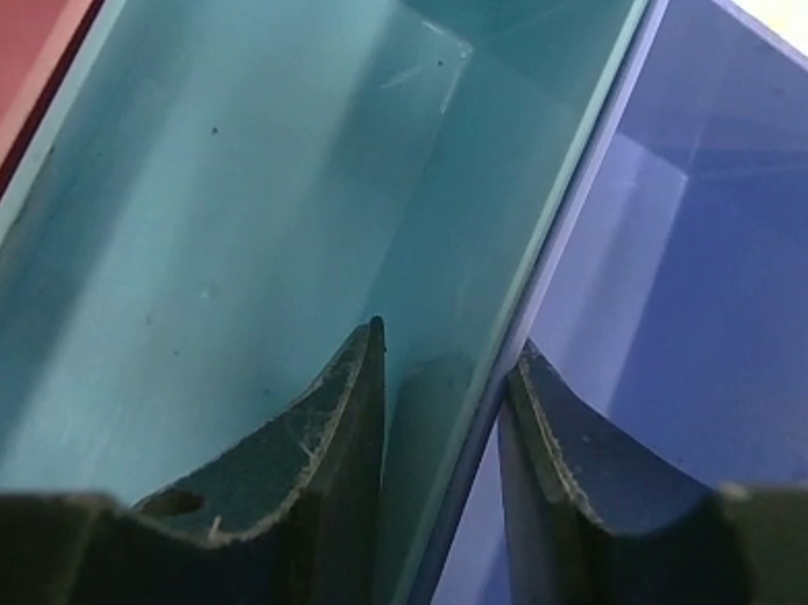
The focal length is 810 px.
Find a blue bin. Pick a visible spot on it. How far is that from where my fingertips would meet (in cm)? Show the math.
Where the fingertips would meet: at (440, 345), depth ≈ 14.9 cm
Blue bin: at (319, 122), depth ≈ 19.8 cm
Forward = object depth − fingertip depth = 19.8 − 14.9 = 4.9 cm
Right of the fingertips ≈ -3.0 cm
Down from the fingertips ≈ -4.8 cm
Straight-line distance = √(forward² + right² + down²) = √(4.9² + (-3.0)² + (-4.8)²) = 7.5 cm
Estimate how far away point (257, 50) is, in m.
0.19
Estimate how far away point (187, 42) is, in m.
0.18
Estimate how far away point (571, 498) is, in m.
0.07
